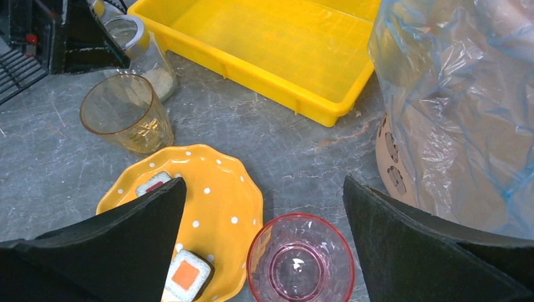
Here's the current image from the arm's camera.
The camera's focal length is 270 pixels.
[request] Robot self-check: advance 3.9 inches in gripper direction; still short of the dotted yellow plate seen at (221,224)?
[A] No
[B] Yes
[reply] [A]
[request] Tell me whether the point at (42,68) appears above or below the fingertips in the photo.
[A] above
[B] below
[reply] [A]
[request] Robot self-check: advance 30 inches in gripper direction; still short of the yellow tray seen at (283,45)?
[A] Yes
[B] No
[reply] [B]
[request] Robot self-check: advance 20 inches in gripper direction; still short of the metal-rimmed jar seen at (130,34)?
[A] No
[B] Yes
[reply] [A]
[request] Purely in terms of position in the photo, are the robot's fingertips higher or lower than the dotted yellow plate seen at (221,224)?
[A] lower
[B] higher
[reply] [B]
